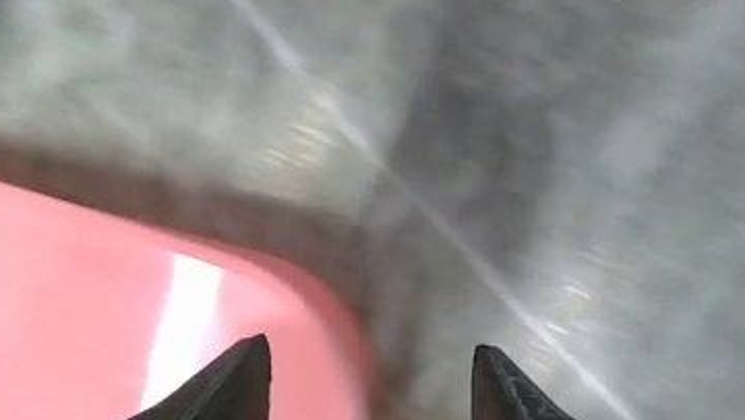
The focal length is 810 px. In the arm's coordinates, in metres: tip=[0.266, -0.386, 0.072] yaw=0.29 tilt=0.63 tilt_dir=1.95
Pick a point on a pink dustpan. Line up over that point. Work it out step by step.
Pink dustpan: pixel (71, 315)
Going straight down, the gripper lands at: (396, 277)
Offset right in the image ≈ -0.086 m
Offset up in the image ≈ -0.013 m
Image right, in the arm's axes = (cos(yaw), sin(yaw)) = (cos(0.29), sin(0.29)) = (0.958, 0.286)
Image up, in the arm's axes = (-sin(yaw), cos(yaw)) = (-0.286, 0.958)
Move = offset right · image right + offset up · image up = -0.086 · (0.958, 0.286) + (-0.013) · (-0.286, 0.958) = (-0.079, -0.037) m
Goal = tip + move = (0.266, -0.386) + (-0.079, -0.037) = (0.187, -0.423) m
Length of the move = √((-0.079)² + (-0.037)²) = 0.087 m
Lined up already (within 0.02 m)? 0.087 ≥ 0.02, so no
